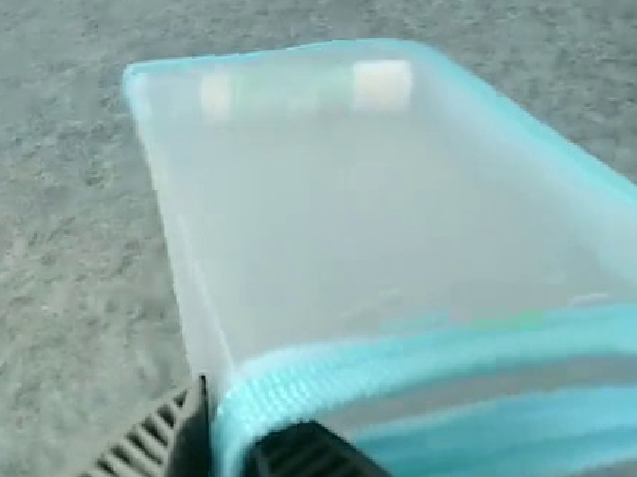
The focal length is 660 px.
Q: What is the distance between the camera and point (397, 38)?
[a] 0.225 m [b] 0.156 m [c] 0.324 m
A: c
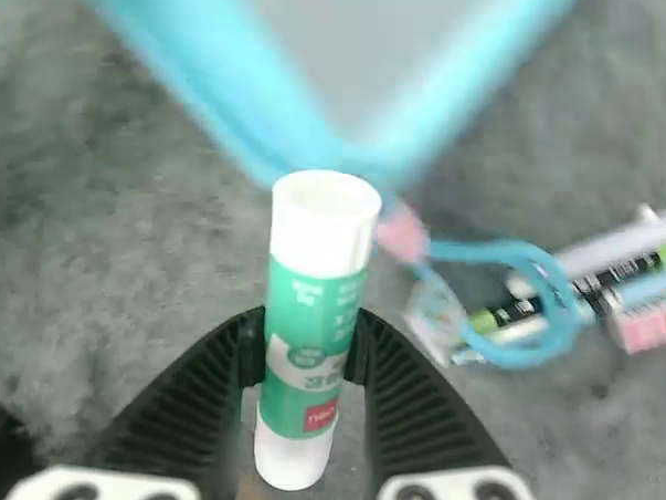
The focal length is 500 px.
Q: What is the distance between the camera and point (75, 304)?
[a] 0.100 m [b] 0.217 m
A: b
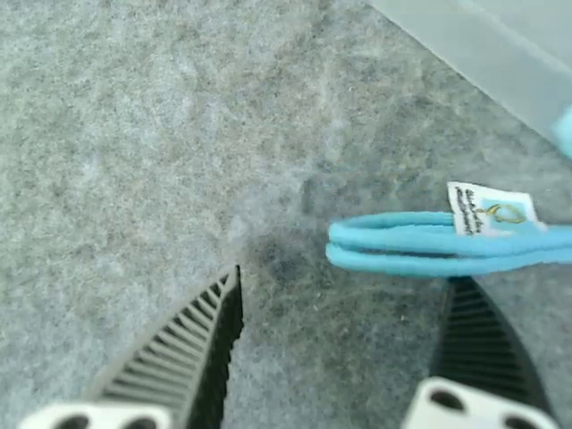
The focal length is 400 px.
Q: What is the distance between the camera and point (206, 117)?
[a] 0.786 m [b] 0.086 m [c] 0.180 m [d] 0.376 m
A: c
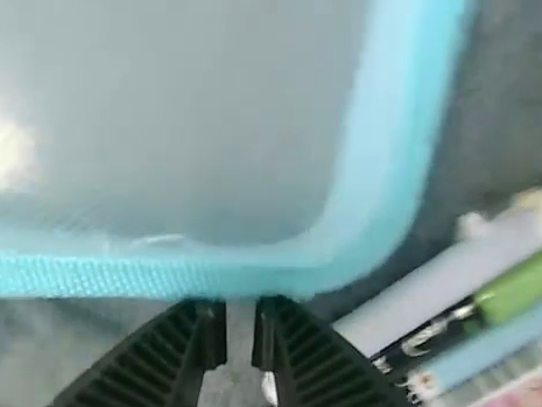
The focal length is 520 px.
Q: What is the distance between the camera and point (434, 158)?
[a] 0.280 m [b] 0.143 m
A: b
